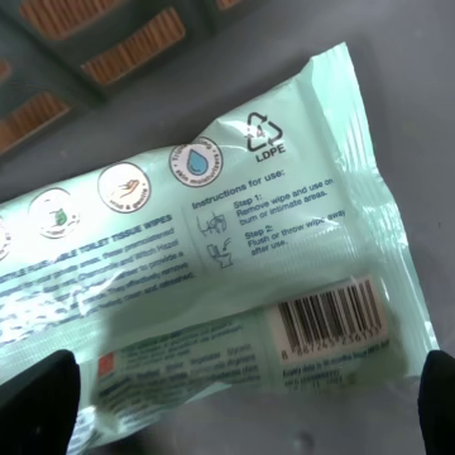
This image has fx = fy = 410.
Robot self-check: advance 2.7 centimetres in gripper direction; still short of the white barcode at (330,321)?
a) Yes b) No

b) No

Tell me if the white barcode at (330,321) is further right than the fingers.
a) No b) Yes

b) Yes

